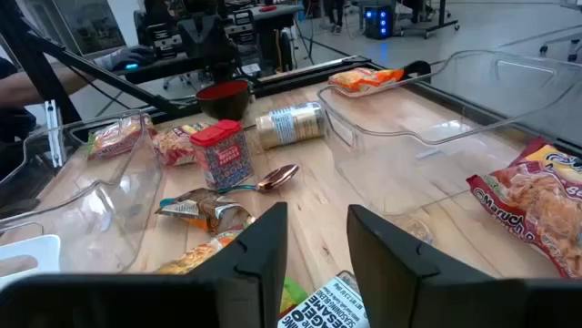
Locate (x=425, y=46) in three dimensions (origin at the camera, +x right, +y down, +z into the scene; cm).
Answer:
(180.8, -159.2, 395.6)

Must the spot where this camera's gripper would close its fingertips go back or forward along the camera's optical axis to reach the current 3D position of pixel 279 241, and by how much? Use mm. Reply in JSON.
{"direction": "back", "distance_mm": 29}

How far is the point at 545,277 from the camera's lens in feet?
0.768

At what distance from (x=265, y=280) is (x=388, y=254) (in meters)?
0.029

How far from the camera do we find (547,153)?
29.1 cm

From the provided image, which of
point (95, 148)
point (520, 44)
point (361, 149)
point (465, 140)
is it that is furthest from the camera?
point (520, 44)

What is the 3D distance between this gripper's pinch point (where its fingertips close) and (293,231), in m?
0.224

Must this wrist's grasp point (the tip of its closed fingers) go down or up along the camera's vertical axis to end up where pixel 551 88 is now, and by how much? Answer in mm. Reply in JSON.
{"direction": "up", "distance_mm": 105}

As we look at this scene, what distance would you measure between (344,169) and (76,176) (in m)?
0.484

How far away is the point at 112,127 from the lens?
2.013 feet

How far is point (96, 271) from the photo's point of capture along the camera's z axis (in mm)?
325

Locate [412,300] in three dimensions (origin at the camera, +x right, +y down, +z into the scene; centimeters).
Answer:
(2.5, 2.8, 6.0)

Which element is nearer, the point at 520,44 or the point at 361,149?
the point at 361,149

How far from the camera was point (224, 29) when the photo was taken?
1.758 feet

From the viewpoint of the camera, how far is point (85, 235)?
0.377 m

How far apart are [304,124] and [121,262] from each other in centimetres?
30.9

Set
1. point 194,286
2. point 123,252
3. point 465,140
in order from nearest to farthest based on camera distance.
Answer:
point 194,286 < point 123,252 < point 465,140

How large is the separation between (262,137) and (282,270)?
399 millimetres

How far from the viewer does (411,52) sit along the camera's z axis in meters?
3.830

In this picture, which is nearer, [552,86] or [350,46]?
[552,86]

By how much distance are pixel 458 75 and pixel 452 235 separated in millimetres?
307

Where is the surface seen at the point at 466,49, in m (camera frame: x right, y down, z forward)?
(2.112, -1.385, 3.514)

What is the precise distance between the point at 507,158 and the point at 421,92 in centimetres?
25.2

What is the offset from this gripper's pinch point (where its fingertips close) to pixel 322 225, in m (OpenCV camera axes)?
(0.024, 0.048, 0.219)

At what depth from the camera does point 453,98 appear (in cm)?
51.0

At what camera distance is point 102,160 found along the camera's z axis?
57.5cm

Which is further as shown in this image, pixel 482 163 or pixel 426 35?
pixel 426 35
